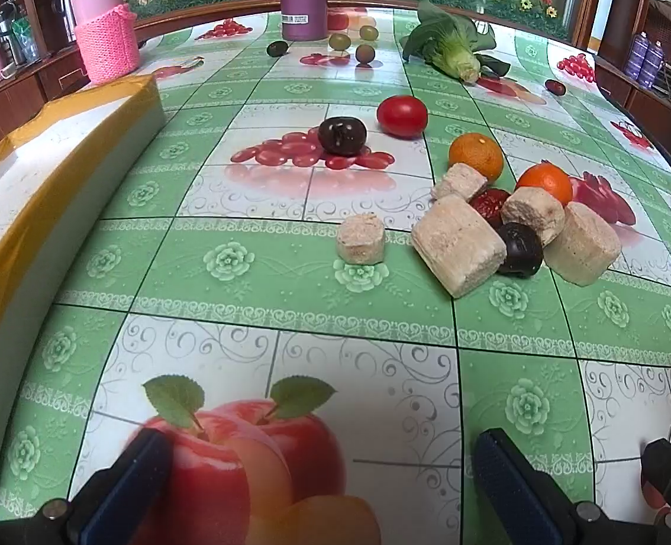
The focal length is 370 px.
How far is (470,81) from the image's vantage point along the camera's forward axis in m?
0.318

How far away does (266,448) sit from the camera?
10.2 centimetres

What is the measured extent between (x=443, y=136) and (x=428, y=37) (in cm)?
18.6

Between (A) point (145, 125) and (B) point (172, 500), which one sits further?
(A) point (145, 125)

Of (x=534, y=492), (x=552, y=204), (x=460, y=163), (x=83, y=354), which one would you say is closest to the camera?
(x=534, y=492)

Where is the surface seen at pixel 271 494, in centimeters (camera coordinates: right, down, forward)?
(-1.9, 6.6, 9.3)

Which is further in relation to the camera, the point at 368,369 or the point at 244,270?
the point at 244,270

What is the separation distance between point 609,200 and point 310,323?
240 millimetres

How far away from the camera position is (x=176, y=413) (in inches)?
4.25

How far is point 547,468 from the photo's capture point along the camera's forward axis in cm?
9.8

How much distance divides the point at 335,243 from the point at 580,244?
11.6 centimetres

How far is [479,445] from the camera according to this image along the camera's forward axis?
98 mm

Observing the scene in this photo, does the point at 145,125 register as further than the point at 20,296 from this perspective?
Yes

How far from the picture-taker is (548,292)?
0.150 metres

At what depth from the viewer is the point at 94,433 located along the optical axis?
0.100 m

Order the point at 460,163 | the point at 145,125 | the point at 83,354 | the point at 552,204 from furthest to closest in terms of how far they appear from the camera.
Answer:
the point at 145,125, the point at 460,163, the point at 552,204, the point at 83,354

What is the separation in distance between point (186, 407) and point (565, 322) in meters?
0.160

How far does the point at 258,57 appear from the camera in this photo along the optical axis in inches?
14.25

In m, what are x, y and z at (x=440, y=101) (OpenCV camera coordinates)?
(0.090, -0.150, 0.281)

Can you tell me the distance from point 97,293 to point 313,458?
121 mm

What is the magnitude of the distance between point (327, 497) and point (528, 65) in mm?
596

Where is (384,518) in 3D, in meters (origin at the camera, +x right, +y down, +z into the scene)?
(0.016, 0.072, 0.090)

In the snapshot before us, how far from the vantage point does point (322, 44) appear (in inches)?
15.92
